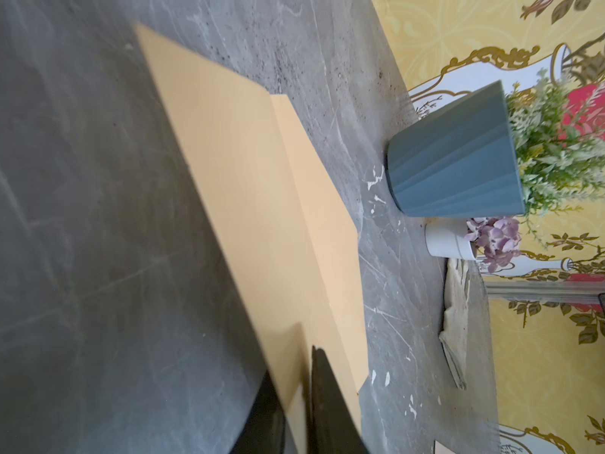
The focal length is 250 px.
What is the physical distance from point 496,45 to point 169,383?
565mm

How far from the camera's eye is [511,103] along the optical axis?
0.816ft

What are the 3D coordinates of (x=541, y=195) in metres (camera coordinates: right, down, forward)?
(0.227, -0.028, 0.246)

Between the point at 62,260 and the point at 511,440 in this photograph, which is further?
the point at 511,440

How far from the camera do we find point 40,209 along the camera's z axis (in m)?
0.082

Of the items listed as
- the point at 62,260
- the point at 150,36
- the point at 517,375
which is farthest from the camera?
the point at 517,375

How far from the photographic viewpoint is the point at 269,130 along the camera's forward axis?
168 millimetres

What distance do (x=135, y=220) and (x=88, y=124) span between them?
0.038 m

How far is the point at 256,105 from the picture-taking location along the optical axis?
0.162m

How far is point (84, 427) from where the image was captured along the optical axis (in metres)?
0.085

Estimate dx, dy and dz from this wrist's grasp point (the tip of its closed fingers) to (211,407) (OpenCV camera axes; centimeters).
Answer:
(-4.0, 3.0, 2.2)

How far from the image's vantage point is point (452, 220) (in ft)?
1.251

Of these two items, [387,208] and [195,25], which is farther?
[387,208]

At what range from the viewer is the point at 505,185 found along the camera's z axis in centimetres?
23.8

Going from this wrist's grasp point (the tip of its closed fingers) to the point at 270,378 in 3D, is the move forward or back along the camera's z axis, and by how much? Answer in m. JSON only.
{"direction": "back", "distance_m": 0.019}

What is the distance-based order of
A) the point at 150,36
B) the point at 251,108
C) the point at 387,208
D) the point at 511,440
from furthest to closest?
the point at 511,440 > the point at 387,208 > the point at 251,108 > the point at 150,36

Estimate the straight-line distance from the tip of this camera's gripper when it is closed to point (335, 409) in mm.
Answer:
31

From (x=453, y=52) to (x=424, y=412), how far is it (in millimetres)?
498

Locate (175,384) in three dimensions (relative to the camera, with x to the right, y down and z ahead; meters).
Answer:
(-0.054, 0.063, 0.108)

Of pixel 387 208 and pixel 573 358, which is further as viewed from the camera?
pixel 573 358

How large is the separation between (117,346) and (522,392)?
99.3 cm

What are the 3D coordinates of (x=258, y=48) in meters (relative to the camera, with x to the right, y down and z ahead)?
(-0.031, -0.115, 0.171)

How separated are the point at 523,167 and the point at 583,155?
39 mm

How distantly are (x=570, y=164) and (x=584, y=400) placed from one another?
779mm

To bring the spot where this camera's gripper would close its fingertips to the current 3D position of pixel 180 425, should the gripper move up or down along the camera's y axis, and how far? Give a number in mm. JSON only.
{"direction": "down", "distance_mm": 30}

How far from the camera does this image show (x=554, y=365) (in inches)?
28.19

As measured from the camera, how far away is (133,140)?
106mm
